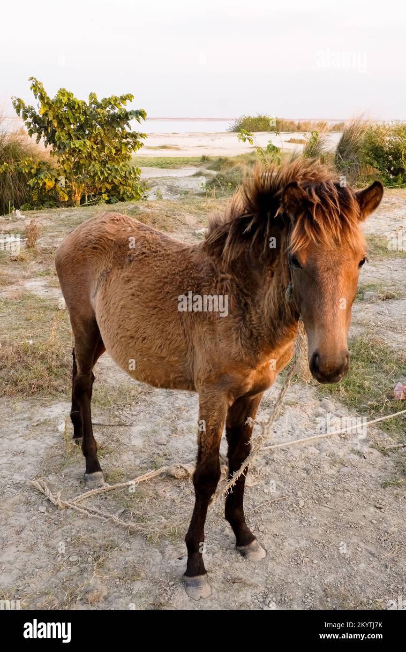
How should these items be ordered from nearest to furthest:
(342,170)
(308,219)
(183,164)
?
(308,219) → (342,170) → (183,164)

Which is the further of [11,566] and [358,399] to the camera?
[358,399]

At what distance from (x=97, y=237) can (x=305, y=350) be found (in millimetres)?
1884

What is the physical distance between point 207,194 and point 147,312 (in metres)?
10.8

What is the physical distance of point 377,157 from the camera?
1277 cm

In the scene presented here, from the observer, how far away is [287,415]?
4.68 metres

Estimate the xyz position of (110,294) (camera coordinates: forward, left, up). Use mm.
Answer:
(3270, 647, 218)

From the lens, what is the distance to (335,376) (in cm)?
192

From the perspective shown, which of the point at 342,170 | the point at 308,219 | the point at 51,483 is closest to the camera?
the point at 308,219

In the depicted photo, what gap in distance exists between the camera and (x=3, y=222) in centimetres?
1002

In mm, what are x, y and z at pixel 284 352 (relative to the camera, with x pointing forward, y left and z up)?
(2703, -473, -153)

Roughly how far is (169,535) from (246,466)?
72 centimetres

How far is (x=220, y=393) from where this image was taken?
2650 millimetres

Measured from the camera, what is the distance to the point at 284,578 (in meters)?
2.93

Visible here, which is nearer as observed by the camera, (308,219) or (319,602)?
(308,219)

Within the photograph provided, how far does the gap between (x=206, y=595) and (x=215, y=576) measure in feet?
0.57

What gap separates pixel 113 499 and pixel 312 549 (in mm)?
1512

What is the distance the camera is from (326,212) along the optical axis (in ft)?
6.62

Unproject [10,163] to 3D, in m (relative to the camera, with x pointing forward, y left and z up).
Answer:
(11.55, 4.75, 4.00)

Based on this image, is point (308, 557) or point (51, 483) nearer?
point (308, 557)

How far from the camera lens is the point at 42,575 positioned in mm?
2904

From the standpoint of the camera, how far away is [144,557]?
10.1 feet

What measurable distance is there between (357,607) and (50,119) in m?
11.5
